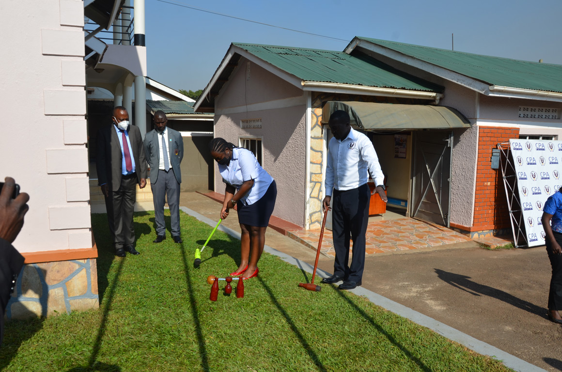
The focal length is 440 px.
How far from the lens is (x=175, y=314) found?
4.21 metres

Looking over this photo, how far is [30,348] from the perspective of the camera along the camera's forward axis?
352cm

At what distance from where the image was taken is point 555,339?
4148 mm

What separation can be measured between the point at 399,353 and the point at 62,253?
10.2 feet

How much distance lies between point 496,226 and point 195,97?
41.4 metres

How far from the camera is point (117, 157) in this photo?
598 centimetres

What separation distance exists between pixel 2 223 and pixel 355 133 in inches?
167

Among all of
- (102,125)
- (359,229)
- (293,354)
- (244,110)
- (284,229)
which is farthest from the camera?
(102,125)

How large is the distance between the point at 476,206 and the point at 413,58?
3315 mm

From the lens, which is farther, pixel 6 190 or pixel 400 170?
pixel 400 170

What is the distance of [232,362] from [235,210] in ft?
25.6

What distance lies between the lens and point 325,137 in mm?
8586

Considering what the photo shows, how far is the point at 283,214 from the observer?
9.74 metres

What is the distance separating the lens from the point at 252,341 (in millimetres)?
3723

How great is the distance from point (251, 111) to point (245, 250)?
620 cm

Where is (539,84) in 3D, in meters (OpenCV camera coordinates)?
(5.31, -2.09, 9.02)

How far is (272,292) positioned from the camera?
16.1 ft

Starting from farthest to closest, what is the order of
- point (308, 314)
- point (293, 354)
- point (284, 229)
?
point (284, 229)
point (308, 314)
point (293, 354)

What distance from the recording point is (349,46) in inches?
444

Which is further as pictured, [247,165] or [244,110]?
[244,110]

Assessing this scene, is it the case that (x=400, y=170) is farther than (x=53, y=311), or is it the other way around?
(x=400, y=170)

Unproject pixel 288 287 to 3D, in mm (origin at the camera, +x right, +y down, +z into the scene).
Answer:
(81, 1178, 5074)

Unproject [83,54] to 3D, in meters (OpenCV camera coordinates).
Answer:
(-1.77, -1.17, 3.93)
